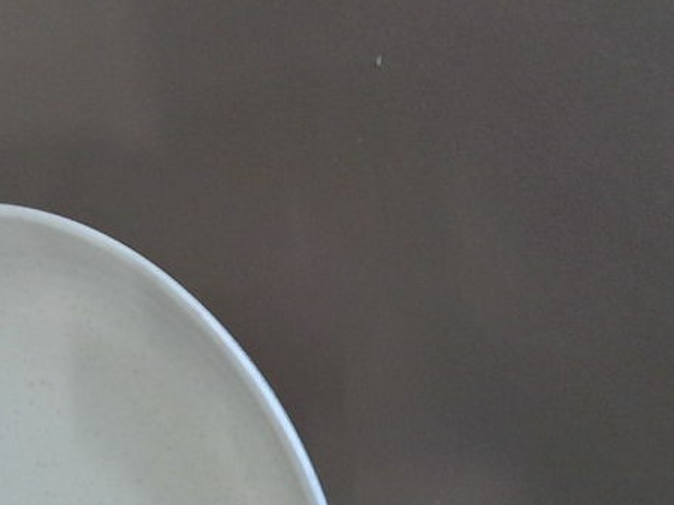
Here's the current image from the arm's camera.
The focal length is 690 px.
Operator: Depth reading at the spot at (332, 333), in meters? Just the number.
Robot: 0.203
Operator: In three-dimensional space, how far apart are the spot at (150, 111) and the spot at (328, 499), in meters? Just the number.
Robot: 0.132
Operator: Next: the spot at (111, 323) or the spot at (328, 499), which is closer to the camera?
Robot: spot at (111, 323)
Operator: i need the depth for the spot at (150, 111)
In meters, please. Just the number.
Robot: 0.216
